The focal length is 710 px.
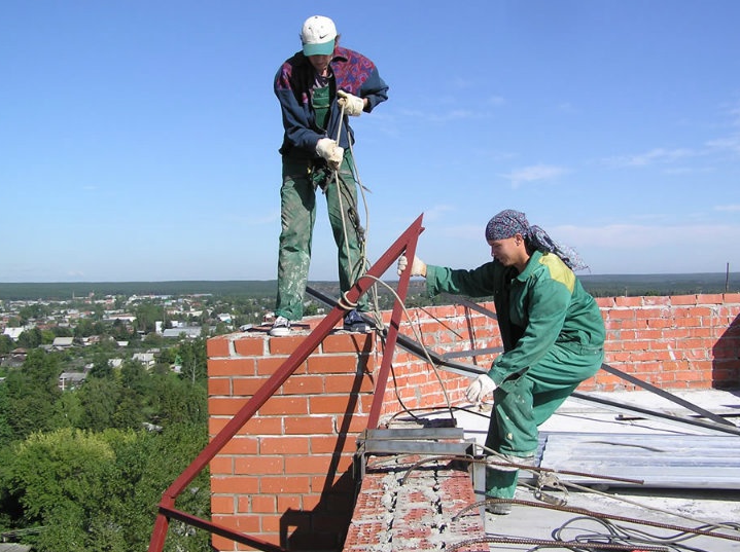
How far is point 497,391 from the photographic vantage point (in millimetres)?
3208

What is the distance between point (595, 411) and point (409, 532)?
4.40 m

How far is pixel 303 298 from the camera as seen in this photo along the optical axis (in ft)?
12.0

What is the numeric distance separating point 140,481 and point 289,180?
28.4 meters

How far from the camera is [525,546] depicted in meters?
2.79

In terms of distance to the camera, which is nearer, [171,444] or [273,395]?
[273,395]

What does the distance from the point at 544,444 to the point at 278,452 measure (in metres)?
1.80

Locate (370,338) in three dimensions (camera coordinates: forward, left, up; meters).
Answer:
(3.24, 0.00, -0.29)

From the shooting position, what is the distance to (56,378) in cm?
5684

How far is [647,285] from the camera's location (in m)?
25.1

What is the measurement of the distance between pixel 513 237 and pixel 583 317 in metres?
0.62

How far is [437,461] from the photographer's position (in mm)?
2752

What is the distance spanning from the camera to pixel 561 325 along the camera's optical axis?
10.5ft

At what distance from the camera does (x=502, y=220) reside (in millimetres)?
3297

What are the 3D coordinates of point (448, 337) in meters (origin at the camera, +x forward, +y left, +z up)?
(6.47, -0.72, -0.57)

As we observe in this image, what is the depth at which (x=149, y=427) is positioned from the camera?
163ft

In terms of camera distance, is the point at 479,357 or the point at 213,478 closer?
the point at 213,478

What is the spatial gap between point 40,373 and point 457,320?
5481 centimetres

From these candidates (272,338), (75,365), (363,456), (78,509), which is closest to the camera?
(363,456)

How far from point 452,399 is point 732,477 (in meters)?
3.01

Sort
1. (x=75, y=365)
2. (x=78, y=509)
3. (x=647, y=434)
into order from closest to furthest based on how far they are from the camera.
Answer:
(x=647, y=434) < (x=78, y=509) < (x=75, y=365)

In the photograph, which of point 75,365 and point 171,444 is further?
point 75,365

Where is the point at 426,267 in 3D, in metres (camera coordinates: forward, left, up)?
(3.83, -0.31, 0.04)
